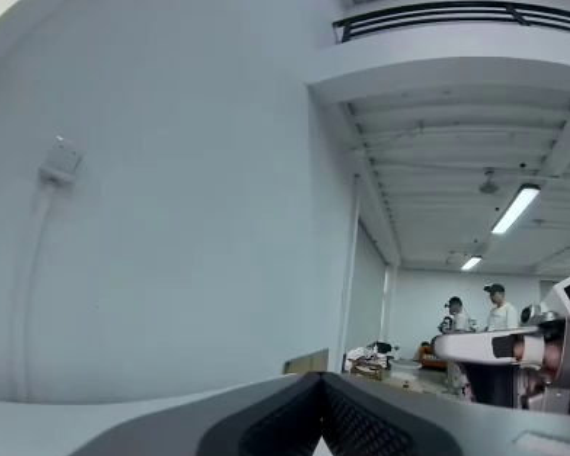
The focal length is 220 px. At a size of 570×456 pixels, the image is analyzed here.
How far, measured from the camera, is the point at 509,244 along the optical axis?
2.734 meters

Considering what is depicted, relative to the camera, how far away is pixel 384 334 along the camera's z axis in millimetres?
4262

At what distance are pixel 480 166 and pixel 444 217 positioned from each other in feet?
4.108

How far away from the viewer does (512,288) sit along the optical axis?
10.903 feet

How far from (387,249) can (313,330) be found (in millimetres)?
3318

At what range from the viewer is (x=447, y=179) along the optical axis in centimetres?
214.6

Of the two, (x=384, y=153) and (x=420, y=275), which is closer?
(x=384, y=153)

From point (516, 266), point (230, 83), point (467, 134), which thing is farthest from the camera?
point (516, 266)

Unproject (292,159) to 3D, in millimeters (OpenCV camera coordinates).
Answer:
(40, -388, 1224)

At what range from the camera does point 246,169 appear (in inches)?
36.21

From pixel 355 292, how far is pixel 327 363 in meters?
1.405

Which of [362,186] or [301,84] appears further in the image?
[362,186]

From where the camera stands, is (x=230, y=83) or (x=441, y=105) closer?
(x=230, y=83)

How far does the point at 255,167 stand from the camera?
96.3 centimetres

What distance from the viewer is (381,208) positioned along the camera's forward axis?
9.368 feet

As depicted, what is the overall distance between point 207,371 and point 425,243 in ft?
14.491

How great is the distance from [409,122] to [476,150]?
754 mm

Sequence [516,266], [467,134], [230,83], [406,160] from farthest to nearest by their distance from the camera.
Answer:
[516,266] > [406,160] > [467,134] > [230,83]

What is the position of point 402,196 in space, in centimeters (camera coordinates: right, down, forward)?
(158.4, -47.1, 275.7)

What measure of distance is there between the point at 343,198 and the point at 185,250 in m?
1.552

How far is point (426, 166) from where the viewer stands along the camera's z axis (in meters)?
2.097

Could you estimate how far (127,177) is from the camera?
1.761ft

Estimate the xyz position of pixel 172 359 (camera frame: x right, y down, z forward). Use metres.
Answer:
(-0.361, 0.388, 0.573)
